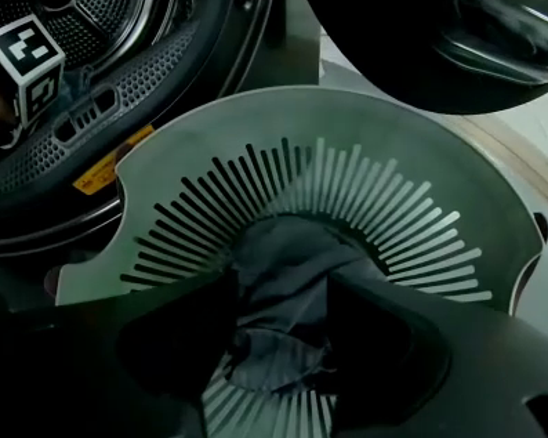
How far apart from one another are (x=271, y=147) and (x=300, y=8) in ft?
0.551

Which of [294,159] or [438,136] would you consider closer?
[438,136]

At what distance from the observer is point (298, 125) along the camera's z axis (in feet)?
0.624

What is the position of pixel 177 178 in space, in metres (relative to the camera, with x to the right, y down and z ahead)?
(-0.101, -0.039, 0.204)

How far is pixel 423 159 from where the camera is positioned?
0.156 metres

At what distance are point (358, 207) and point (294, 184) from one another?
100 millimetres

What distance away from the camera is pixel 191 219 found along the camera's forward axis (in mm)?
252

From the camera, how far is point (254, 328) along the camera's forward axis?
10.18 inches

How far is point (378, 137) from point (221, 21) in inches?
7.37

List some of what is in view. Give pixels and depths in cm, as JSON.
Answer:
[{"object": "round slatted basket", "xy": [395, 198], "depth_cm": 22.0}, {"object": "dark grey garment", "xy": [282, 267], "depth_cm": 25.7}]

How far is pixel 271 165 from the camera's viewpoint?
9.72 inches

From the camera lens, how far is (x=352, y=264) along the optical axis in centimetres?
23.8

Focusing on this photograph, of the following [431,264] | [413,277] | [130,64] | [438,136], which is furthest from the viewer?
[413,277]

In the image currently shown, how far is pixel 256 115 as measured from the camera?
0.177m

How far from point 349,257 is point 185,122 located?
0.744 ft

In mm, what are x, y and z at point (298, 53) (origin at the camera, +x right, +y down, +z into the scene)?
(31, -210, 211)

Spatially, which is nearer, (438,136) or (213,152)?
(438,136)

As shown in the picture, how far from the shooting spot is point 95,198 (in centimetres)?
18.7
